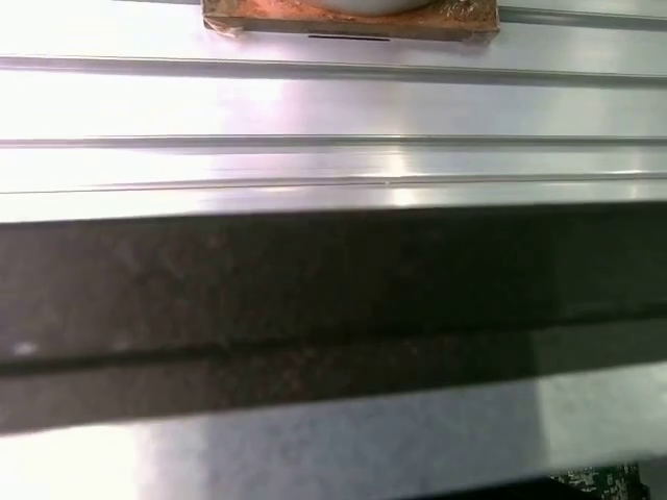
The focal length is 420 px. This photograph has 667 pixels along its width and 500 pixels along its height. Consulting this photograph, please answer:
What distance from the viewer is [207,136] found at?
0.654 ft

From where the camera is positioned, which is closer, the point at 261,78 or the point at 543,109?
the point at 261,78

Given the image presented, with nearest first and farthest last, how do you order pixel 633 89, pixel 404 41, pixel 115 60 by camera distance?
1. pixel 115 60
2. pixel 404 41
3. pixel 633 89

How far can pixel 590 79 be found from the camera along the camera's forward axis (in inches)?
9.46

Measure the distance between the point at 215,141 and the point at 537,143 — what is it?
175mm

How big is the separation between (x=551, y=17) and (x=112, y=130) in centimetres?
25.0

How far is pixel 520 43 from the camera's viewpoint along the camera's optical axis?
0.770 feet

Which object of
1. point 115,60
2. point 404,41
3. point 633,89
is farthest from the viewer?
point 633,89

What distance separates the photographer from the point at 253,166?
20.3 cm

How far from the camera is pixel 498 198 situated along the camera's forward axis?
0.728ft

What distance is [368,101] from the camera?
21.6 cm

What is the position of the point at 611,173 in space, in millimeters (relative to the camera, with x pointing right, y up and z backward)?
(162, 47, -237)

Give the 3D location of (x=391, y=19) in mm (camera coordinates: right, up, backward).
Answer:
(31, 123, -215)

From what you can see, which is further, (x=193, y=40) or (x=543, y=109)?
(x=543, y=109)

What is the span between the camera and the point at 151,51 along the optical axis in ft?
0.652

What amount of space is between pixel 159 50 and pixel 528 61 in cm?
20.0

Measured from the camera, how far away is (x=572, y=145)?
234 millimetres

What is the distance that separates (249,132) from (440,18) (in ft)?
0.392

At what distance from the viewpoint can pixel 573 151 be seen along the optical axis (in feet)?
0.767

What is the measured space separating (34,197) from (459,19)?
0.756 feet

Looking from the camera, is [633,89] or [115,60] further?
[633,89]

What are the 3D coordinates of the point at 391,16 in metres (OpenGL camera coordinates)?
(0.031, 0.125, -0.215)

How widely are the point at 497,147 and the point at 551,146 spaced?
3.4 centimetres
